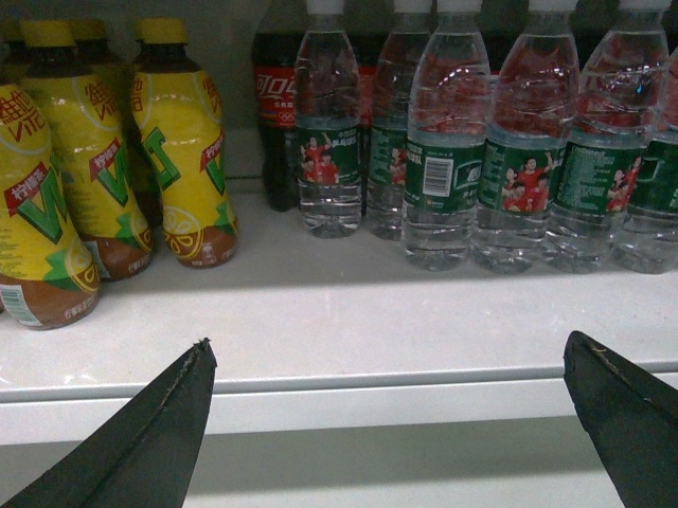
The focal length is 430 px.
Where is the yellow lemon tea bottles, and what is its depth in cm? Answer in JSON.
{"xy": [180, 148], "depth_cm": 33.2}
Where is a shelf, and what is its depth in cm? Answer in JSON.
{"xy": [317, 318], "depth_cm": 33.7}
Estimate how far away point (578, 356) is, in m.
0.094
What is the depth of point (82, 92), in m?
0.303
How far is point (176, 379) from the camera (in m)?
0.083
